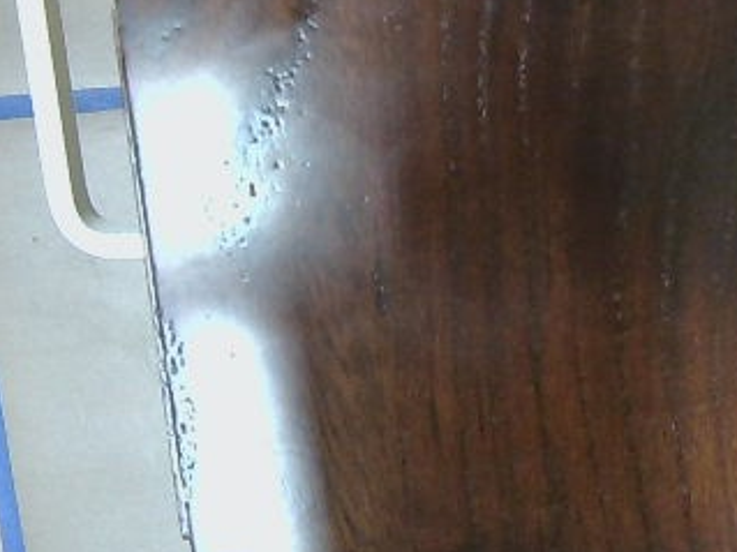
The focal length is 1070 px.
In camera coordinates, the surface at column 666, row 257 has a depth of 25.5 centimeters.
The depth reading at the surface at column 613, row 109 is 24.7 centimeters.
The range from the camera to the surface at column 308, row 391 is 27.1 centimeters.
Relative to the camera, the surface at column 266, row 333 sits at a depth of 26.7 centimeters.
